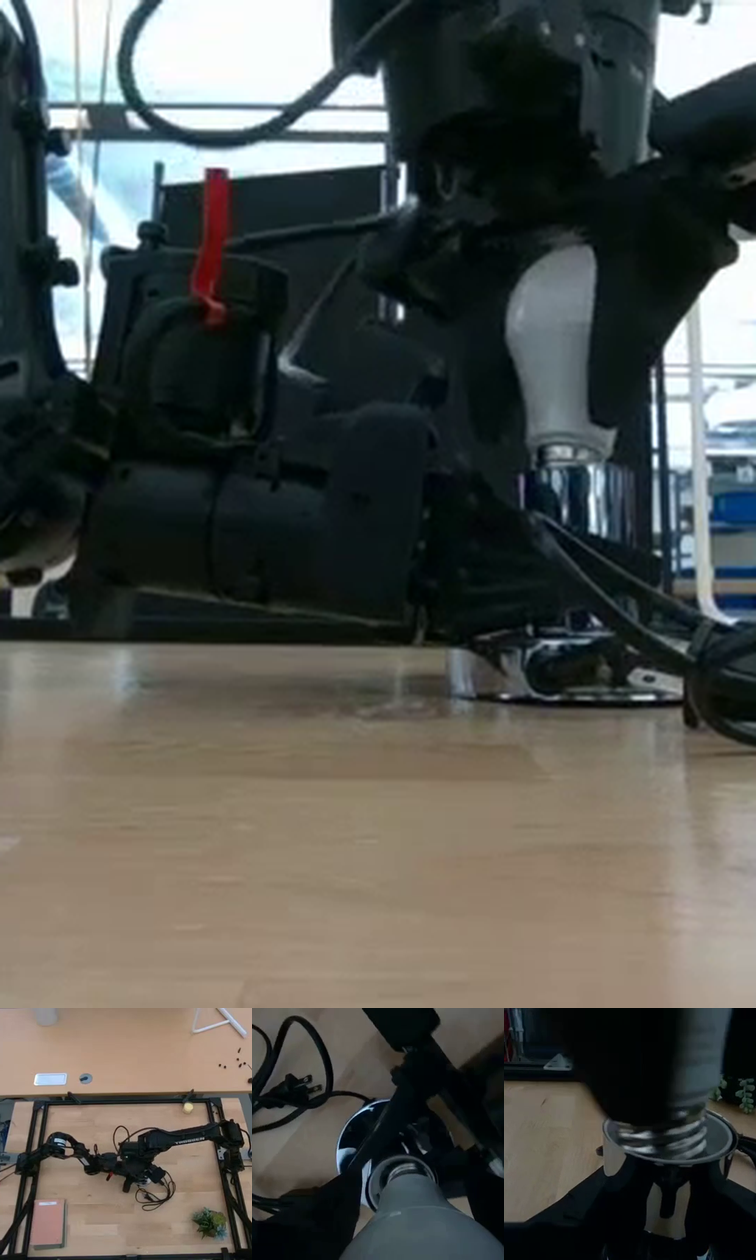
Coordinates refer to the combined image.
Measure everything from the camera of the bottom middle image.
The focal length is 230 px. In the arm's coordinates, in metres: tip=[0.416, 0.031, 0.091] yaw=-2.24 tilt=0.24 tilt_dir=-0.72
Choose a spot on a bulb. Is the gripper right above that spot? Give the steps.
Bulb: pixel (421, 1217)
Where the gripper would land: (412, 1173)
Offset right in the picture ≈ -0.003 m
Offset up in the picture ≈ 0.002 m
Picture right, in the arm's axes = (cos(yaw), sin(yaw)) = (cos(-2.24), sin(-2.24)) = (-0.620, -0.784)
Picture up, in the arm's axes = (-sin(yaw), cos(yaw)) = (0.784, -0.620)
Move = offset right × picture right + offset up × picture up = -0.003 × (-0.620, -0.784) + 0.002 × (0.784, -0.620) = (0.003, 0.001) m
Goal = tip + move = (0.416, 0.031) + (0.003, 0.001) = (0.419, 0.032) m
Length of the move = √(0.003² + 0.001²) = 0.003 m
Lined up (within 0.02 m)? 0.003 < 0.02, so yes
